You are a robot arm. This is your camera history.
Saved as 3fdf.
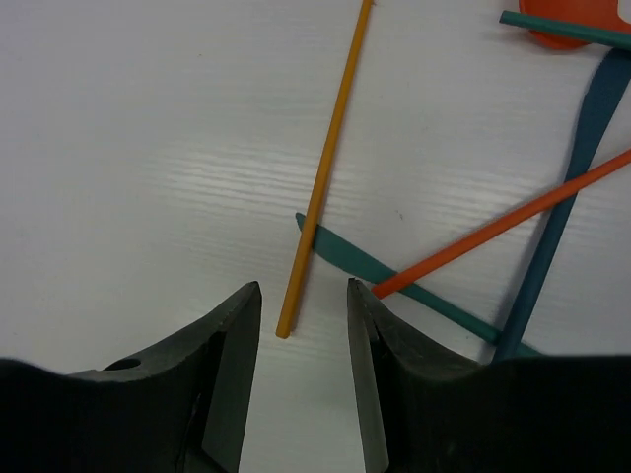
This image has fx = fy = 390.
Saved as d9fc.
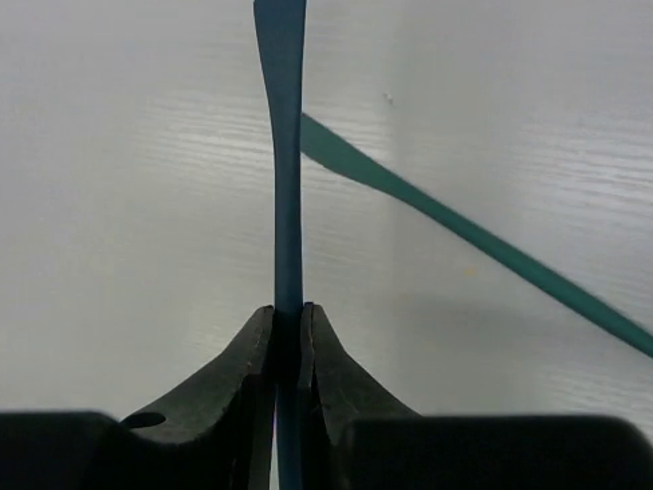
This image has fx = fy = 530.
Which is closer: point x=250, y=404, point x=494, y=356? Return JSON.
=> {"value": "point x=250, y=404"}
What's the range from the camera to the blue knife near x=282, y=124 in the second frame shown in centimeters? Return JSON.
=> {"value_cm": 13.5}
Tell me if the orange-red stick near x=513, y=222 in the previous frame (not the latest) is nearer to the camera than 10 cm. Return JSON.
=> {"value": false}
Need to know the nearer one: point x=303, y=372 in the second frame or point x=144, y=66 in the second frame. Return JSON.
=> {"value": "point x=303, y=372 in the second frame"}
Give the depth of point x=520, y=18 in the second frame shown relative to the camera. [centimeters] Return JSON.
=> {"value_cm": 20.4}
